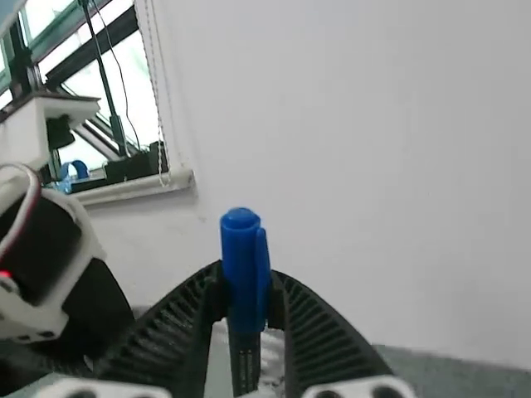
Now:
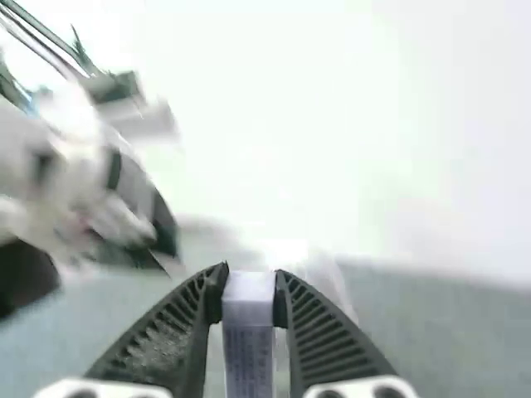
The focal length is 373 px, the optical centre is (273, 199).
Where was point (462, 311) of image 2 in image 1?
out of view
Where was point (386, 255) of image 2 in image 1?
[443, 349]
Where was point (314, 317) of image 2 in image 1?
on the gripper
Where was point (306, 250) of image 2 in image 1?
hidden
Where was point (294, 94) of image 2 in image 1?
[322, 149]
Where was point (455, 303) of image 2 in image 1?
out of view
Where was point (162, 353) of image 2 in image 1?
on the gripper
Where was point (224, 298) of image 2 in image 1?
moved
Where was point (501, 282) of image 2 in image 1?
out of view
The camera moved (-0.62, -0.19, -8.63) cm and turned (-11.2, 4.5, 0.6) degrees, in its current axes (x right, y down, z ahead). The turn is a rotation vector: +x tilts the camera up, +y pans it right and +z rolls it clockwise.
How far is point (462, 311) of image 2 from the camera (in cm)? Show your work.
In image 1: out of view, so can't triangulate
Depth by eye: about 45.3 cm
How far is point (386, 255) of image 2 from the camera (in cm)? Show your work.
In image 1: (443, 349)
Lens distortion: small
With the camera's turn undone = (443, 349) rotated by (11.2, -4.5, -0.6) degrees = (402, 265)
Disparity in x = 402 - 386 = 16 px
Pixels from centre = 402 - 273 = 129 px
Depth = (focal length * move right - pixels from centre * move ahead) / disparity = (373 * (-0.62) - 129 * (-8.63)) / 16 = (-231.26 - (-1113.27)) / 16 = 882.01 / 16 = 55.1 cm
